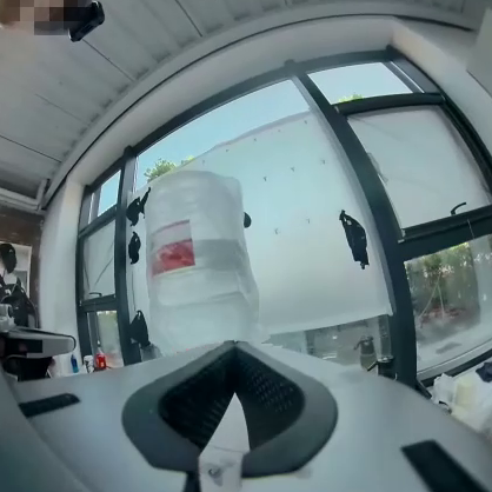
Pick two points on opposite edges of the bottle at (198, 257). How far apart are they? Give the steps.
Real size ~ 23.4 cm
Edge pixels: (147, 261), (248, 255)
Apparent size = sqrt((248 - 147)**2 + (261 - 255)**2) = 101 px
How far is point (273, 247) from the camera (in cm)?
93.1
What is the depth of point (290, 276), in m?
0.874
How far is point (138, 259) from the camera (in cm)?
136.5
